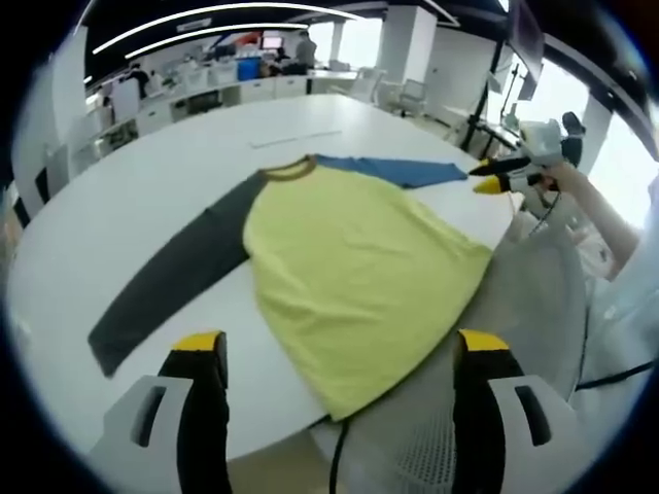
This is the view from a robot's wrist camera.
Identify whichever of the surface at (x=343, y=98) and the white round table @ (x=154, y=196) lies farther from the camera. the surface at (x=343, y=98)
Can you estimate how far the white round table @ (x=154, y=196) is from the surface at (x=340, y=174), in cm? 42.7 cm
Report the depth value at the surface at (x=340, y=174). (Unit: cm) 45.1 cm
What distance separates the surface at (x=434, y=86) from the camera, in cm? 358.3 cm
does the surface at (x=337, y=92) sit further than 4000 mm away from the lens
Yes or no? no
